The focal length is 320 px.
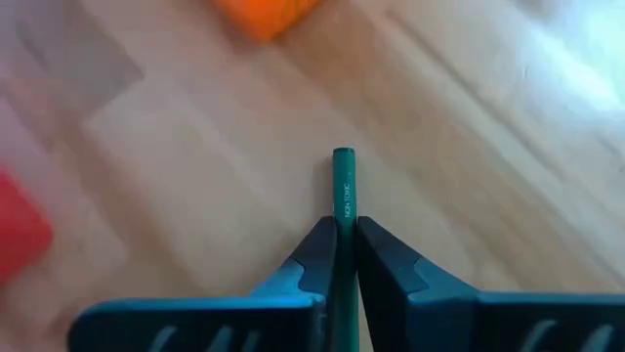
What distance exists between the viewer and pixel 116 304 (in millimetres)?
34

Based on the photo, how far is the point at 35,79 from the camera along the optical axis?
11.7 centimetres

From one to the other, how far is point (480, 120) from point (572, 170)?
39 mm

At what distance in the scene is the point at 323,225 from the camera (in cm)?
9.6

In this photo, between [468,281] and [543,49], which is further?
[543,49]

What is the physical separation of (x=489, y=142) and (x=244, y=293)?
0.346 feet

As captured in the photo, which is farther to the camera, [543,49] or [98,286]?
[543,49]

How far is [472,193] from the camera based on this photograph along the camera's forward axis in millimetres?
116

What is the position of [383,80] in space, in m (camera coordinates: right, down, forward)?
(0.025, -0.038, 0.124)

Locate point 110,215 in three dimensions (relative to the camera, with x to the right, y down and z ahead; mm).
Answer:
(-72, 13, 109)

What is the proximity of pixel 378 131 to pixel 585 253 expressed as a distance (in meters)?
0.09

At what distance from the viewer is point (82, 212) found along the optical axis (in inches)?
4.26

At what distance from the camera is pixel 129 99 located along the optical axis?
0.386 ft

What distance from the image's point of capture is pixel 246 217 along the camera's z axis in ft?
0.36

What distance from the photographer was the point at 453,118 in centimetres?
12.2

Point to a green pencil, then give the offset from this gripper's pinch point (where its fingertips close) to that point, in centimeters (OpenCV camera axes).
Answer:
[344, 191], offset (-0.2, -1.4, -0.5)

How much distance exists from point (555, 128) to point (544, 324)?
117mm
